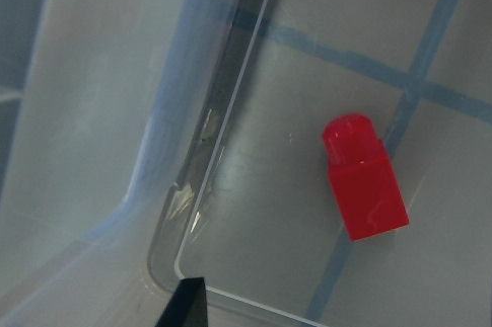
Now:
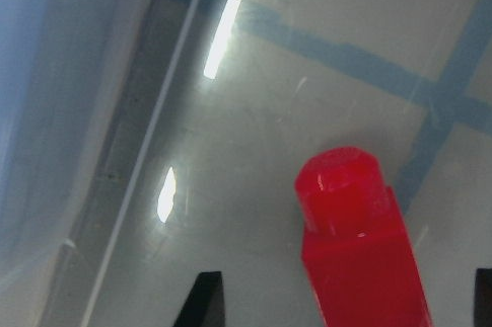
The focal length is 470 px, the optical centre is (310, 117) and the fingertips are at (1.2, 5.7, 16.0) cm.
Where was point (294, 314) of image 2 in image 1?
[322, 226]
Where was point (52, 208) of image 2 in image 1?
[170, 159]
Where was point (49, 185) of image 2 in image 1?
[172, 144]
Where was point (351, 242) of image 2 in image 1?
[355, 166]
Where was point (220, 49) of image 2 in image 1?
[272, 57]
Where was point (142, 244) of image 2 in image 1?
[224, 182]
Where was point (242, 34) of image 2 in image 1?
[286, 48]
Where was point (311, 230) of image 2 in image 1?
[332, 162]
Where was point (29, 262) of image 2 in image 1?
[155, 196]
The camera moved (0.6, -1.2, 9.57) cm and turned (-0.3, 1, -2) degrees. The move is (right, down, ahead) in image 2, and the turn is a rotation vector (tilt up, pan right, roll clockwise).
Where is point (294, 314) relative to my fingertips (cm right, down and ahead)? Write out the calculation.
In image 1: (322, 226)
Lens distortion: small
With the camera's turn undone = (322, 226) rotated by (0.3, -1, 2) degrees = (310, 224)
Disparity in y = 224 - 314 = -90 px
Pixels from centre = 224 - 117 = 107 px
Depth = (focal length * move down - pixels from centre * move ahead) / disparity = (470 * (-1.2) - 107 * 9.57) / (-90) = (-564 - 1023.99) / (-90) = -1587.99 / (-90) = 17.6 cm
Right of the camera = (x - centre x) * depth / focal length = (294 - 310) * 17.6 / 470 = -0.6 cm
Down from the camera = (y - centre y) * depth / focal length = (314 - 117) * 17.6 / 470 = 7.4 cm
Offset = (right, down, depth) - fingertips = (-0.6, 7.4, 17.6) - (1.2, 5.7, 16.0) = (-1.8, 1.7, 1.6) cm
Between the fingers? maybe
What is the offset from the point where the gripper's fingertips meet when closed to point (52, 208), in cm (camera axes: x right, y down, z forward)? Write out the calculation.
In image 1: (170, 159)
Lens distortion: small
With the camera's turn undone = (170, 159) rotated by (0.3, -1, 2) degrees = (160, 152)
Disparity in x = 160 - 52 = 108 px
Pixels from centre = 160 - 310 = -150 px
Depth = (focal length * move right - pixels from centre * move ahead) / disparity = (470 * 0.6 - (-150) * 9.57) / 108 = (282 - (-1435.5)) / 108 = 1717.5 / 108 = 15.9 cm
Right of the camera = (x - centre x) * depth / focal length = (52 - 310) * 15.9 / 470 = -8.7 cm
Down from the camera = (y - centre y) * depth / focal length = (208 - 117) * 15.9 / 470 = 3.1 cm
Offset = (right, down, depth) - fingertips = (-8.7, 3.1, 15.9) - (1.2, 5.7, 16.0) = (-9.9, -2.6, -0.1) cm
Between the fingers? no
